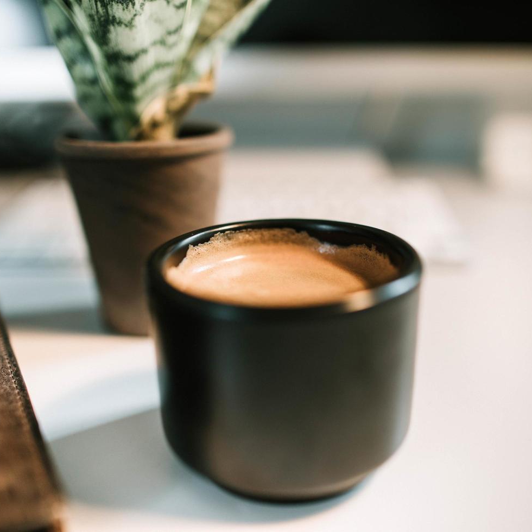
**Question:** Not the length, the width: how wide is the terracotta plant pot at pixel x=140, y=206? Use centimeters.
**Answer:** 8.8

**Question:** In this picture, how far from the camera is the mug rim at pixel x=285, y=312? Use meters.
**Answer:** 0.235

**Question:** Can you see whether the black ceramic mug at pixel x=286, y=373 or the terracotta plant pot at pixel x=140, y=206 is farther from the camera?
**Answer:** terracotta plant pot

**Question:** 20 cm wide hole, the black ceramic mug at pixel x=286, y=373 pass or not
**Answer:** Yes

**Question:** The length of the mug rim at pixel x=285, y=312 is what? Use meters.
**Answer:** 0.082

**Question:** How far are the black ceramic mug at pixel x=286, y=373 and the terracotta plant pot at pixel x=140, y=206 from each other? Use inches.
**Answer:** 5.4

